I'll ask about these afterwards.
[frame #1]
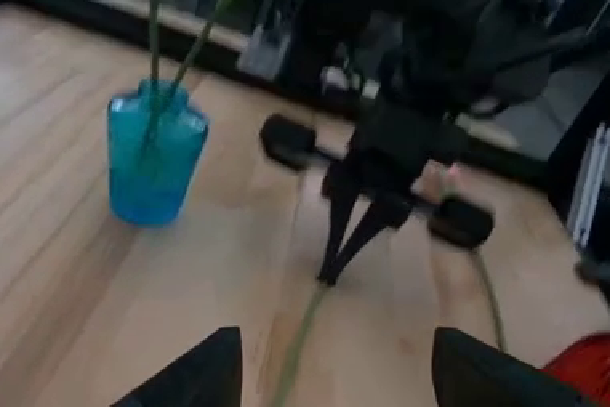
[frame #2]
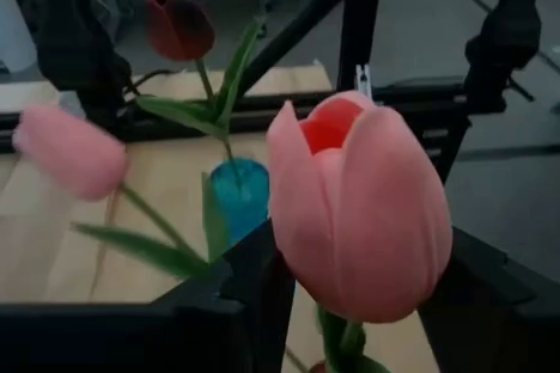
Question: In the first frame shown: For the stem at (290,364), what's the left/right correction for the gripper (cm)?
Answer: Probably 1.4 cm to the left.

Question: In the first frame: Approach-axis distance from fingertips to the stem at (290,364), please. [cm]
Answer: 19.4 cm or so.

